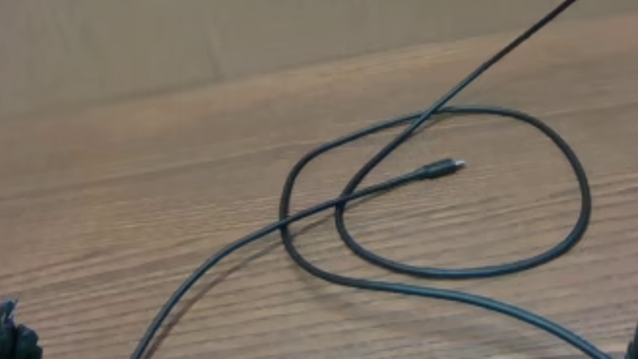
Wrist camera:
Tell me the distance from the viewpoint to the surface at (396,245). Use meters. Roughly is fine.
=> 0.38 m
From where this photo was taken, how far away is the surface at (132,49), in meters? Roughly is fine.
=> 0.63 m
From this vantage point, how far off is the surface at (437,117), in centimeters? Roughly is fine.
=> 48 cm
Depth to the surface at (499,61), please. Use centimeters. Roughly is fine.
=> 54 cm
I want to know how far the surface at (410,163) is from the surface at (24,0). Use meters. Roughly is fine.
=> 0.43 m
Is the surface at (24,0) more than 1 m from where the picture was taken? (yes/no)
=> no
